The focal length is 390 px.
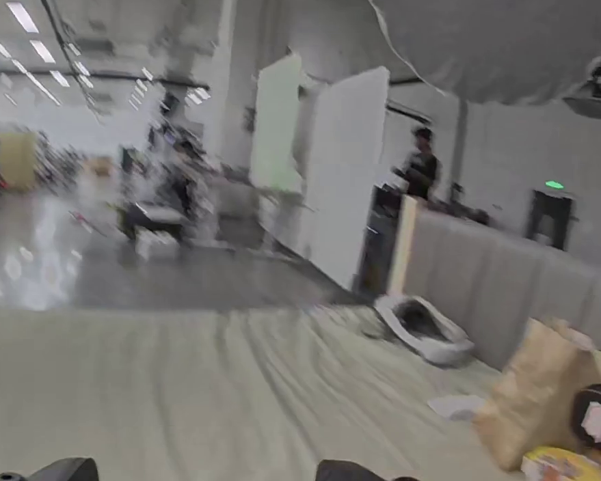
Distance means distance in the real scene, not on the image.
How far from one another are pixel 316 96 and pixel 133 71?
424.5 centimetres

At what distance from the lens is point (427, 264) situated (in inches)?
48.19

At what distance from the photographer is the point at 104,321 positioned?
2.423 ft

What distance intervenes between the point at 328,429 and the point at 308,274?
121.67 inches

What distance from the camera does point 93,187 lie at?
5767 millimetres

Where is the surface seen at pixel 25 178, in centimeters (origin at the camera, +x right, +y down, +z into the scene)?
(-439.4, -118.2, 523.8)

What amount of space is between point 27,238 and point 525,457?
4.279m

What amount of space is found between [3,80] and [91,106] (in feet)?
5.690

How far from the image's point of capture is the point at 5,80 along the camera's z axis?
5119 millimetres

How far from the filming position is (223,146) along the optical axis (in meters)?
5.622

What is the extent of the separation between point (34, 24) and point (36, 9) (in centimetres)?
32.7

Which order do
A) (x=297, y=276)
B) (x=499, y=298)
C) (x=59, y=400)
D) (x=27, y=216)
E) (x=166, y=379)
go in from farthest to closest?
(x=27, y=216), (x=297, y=276), (x=499, y=298), (x=166, y=379), (x=59, y=400)

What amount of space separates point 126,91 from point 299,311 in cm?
665.0

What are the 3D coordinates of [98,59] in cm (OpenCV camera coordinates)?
(-342.2, -344.3, 597.8)

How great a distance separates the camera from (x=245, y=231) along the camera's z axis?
16.660 feet

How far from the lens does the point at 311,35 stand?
6570 millimetres

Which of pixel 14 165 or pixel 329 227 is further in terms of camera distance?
pixel 14 165

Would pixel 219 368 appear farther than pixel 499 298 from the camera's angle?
No

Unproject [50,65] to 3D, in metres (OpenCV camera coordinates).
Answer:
(-4.144, -3.306, 5.475)

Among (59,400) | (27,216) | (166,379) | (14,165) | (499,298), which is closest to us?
(59,400)

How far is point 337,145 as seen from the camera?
345.7cm

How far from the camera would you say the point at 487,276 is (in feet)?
3.334
